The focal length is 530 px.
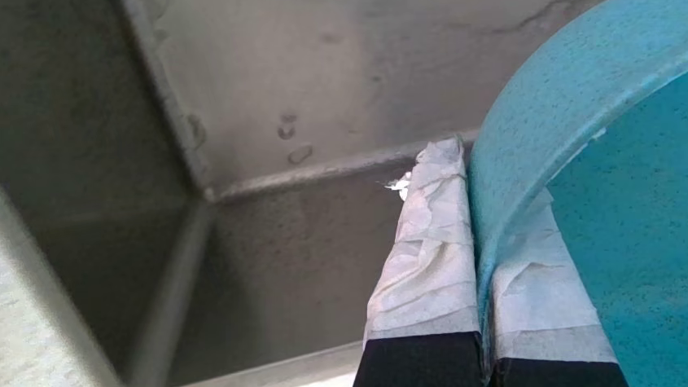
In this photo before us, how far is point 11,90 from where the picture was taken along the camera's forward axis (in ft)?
0.891

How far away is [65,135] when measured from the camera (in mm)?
306

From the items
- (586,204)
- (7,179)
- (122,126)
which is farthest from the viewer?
(122,126)

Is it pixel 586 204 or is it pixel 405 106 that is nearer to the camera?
pixel 586 204

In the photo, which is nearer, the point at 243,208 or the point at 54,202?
the point at 54,202

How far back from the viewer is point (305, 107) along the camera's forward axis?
0.440 m

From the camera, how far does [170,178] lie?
16.62 inches

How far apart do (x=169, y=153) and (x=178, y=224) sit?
0.059 m

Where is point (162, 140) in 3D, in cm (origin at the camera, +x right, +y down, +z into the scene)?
(-13.6, -4.1, 42.4)

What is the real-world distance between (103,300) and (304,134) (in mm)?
206

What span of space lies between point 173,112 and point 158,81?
0.98 inches

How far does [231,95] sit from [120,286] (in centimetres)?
17.7

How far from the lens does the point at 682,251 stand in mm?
171

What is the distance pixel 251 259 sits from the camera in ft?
1.281

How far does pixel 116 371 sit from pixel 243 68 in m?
0.235

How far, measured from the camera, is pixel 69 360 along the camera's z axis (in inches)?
10.94

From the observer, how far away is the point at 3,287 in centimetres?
25.5

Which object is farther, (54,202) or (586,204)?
(54,202)

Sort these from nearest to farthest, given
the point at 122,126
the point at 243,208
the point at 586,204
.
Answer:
the point at 586,204
the point at 122,126
the point at 243,208

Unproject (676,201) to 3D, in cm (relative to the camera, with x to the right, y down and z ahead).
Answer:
(11.1, 0.3, 16.4)

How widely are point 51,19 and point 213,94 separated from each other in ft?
0.430

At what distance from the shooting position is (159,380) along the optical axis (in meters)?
0.305

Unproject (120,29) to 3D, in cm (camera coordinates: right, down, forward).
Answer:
(-15.8, -11.7, 39.8)
